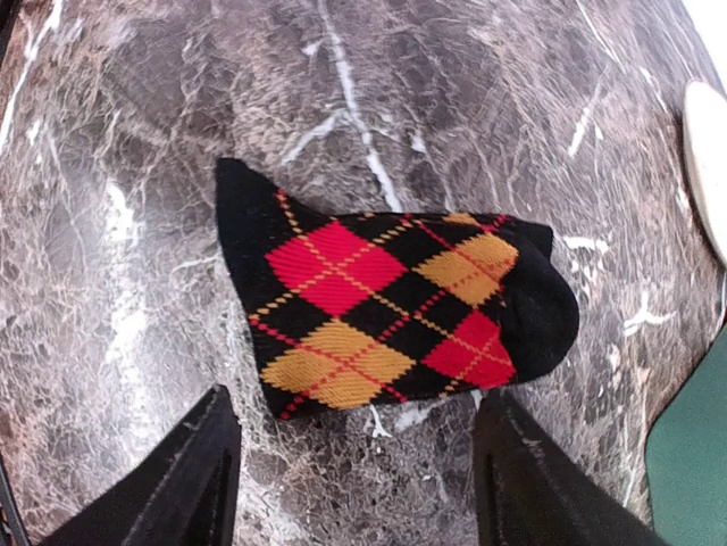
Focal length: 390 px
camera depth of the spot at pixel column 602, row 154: 0.210 m
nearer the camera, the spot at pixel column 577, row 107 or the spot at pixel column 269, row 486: the spot at pixel column 269, row 486
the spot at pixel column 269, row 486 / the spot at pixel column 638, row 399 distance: 0.227 m
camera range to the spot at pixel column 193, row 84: 0.155 m
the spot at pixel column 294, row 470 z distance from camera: 0.148 m
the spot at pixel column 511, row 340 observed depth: 0.163 m
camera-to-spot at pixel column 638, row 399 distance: 0.197 m
